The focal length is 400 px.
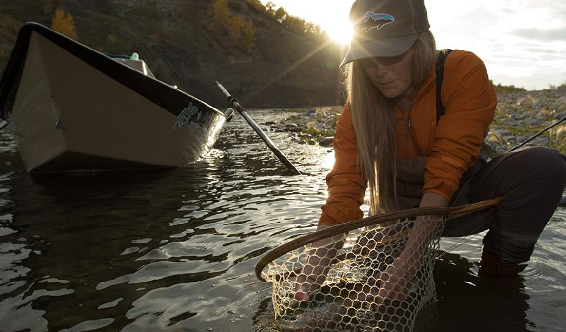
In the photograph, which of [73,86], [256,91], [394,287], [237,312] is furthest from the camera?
[256,91]

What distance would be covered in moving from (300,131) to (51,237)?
1095 centimetres

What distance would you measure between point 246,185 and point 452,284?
11.7 ft

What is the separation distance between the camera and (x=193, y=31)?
5781cm

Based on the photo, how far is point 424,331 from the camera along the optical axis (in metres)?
1.98

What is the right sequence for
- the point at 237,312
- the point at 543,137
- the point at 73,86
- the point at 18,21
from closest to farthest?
the point at 237,312 < the point at 73,86 < the point at 543,137 < the point at 18,21

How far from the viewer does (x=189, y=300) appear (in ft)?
7.75

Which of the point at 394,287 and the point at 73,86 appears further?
the point at 73,86

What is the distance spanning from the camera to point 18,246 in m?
3.24

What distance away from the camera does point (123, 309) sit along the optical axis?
2253 mm

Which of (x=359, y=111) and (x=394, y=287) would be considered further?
(x=359, y=111)

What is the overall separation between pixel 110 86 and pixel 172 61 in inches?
1844

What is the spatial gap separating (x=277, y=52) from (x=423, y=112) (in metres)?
63.9

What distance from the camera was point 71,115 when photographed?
559 centimetres

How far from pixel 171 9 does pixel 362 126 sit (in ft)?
210

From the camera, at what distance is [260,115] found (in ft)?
92.2

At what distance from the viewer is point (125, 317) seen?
2165 millimetres

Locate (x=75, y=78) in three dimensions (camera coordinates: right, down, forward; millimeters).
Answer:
(-2823, -1192, 5459)

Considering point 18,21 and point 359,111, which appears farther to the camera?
point 18,21

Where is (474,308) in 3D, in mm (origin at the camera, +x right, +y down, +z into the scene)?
(1065, 792, 2209)

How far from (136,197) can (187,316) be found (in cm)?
304

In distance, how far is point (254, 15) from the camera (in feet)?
232

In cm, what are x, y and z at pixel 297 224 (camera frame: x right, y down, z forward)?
(14, 56, 382)
